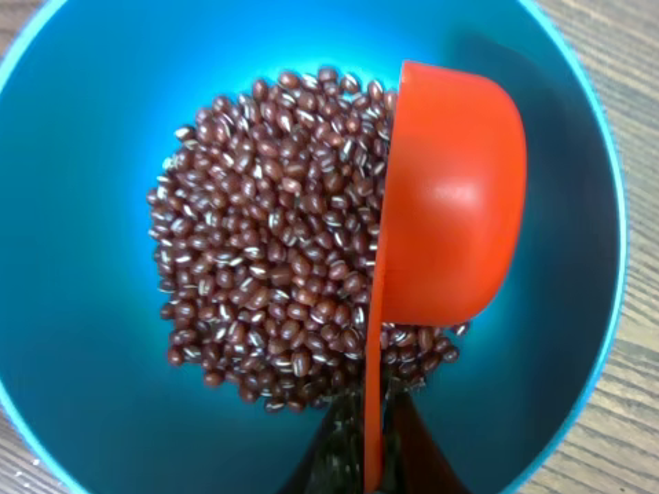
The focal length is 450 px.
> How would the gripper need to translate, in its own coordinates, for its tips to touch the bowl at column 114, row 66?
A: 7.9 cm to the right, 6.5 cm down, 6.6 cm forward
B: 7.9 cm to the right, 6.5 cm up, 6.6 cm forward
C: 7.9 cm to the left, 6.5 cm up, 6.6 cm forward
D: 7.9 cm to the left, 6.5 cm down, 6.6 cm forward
C
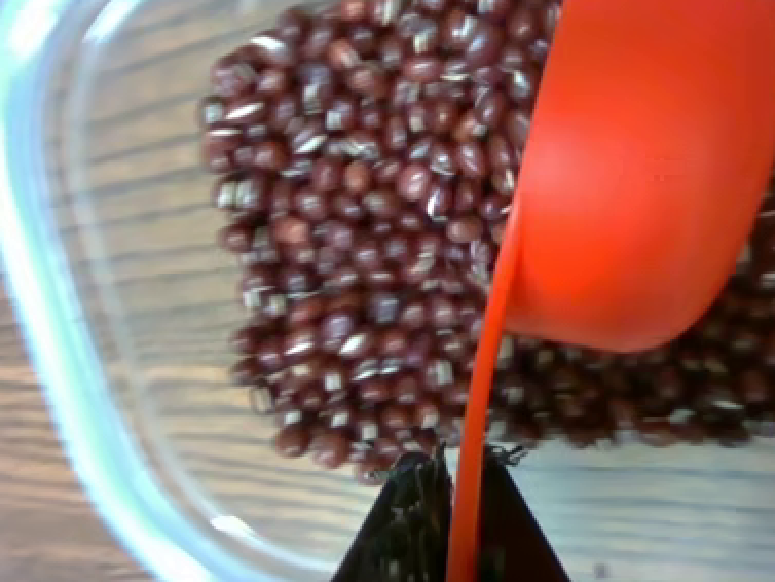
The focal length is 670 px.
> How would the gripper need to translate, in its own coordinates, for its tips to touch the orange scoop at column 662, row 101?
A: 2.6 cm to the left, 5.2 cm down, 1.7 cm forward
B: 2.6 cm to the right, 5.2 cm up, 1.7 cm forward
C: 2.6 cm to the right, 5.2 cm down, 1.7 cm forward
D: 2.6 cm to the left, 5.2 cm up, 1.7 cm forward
B
